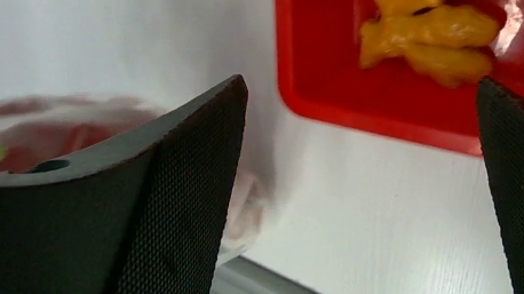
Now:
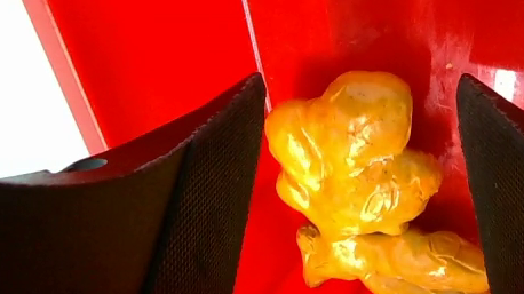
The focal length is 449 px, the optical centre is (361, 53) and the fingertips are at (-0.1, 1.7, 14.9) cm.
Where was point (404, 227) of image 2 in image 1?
out of view
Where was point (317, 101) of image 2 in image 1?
out of view
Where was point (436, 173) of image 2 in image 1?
out of view
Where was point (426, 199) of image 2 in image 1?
out of view
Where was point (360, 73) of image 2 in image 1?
out of view
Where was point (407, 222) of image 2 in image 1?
out of view
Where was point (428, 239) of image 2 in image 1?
[453, 11]
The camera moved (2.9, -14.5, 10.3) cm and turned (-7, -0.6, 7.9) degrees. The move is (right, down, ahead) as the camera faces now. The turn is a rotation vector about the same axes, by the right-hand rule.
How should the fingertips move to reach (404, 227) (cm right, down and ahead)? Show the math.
Same point in image 1: out of view, so can't triangulate
Depth: about 18.2 cm
Right of the camera = (x - centre x) * depth / focal length = (404 - 361) * 18.2 / 449 = 1.7 cm
Down from the camera = (y - centre y) * depth / focal length = (227 - 53) * 18.2 / 449 = 7.1 cm
From the fingertips = (right, down, depth) - fingertips = (1.7, 7.1, 18.2) - (-0.1, 1.7, 14.9) = (1.8, 5.4, 3.3) cm
Between the fingers? no
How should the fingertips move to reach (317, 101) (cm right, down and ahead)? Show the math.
Same point in image 1: out of view, so can't triangulate
Depth: about 16.7 cm
Right of the camera = (x - centre x) * depth / focal length = (317 - 361) * 16.7 / 449 = -1.6 cm
Down from the camera = (y - centre y) * depth / focal length = (101 - 53) * 16.7 / 449 = 1.8 cm
From the fingertips = (right, down, depth) - fingertips = (-1.6, 1.8, 16.7) - (-0.1, 1.7, 14.9) = (-1.5, 0.1, 1.8) cm
Between the fingers? maybe
